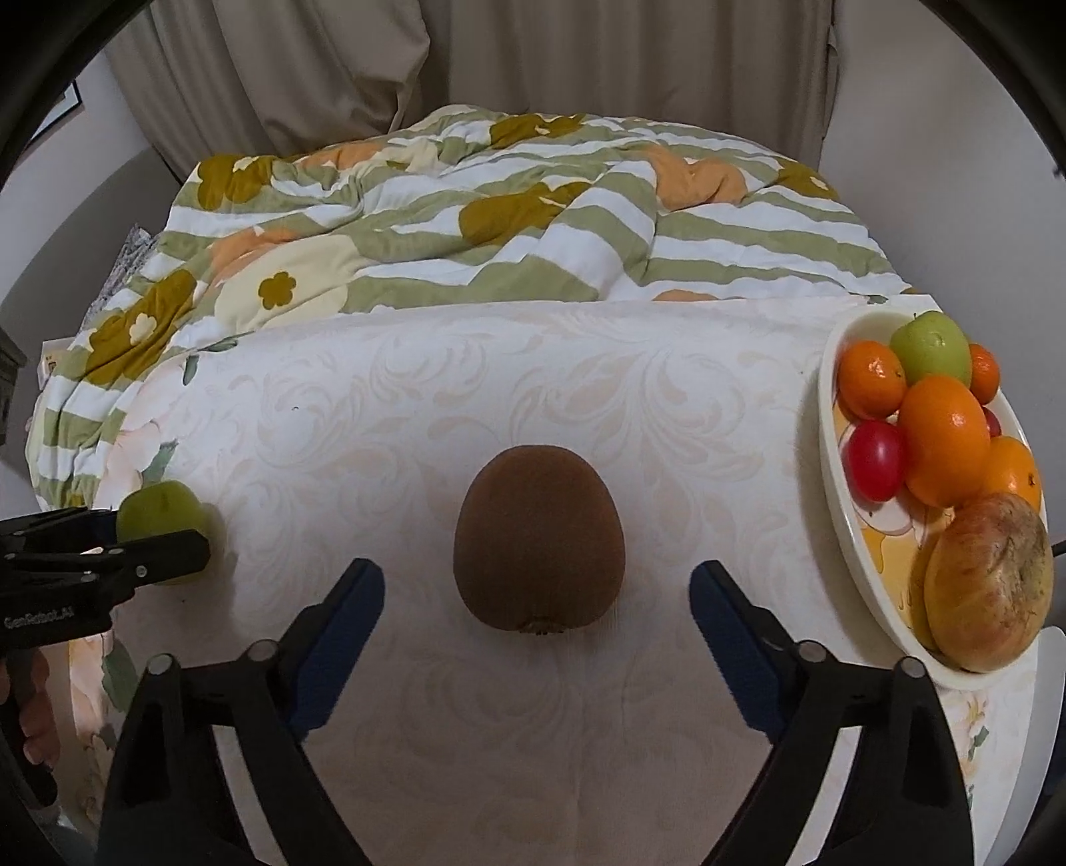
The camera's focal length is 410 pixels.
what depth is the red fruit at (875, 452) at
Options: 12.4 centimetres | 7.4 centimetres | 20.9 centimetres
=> 12.4 centimetres
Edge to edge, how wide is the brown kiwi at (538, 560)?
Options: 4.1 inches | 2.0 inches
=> 2.0 inches
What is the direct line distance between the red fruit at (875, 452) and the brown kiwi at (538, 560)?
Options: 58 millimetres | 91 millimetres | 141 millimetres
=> 141 millimetres
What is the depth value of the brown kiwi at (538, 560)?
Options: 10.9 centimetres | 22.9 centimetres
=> 10.9 centimetres
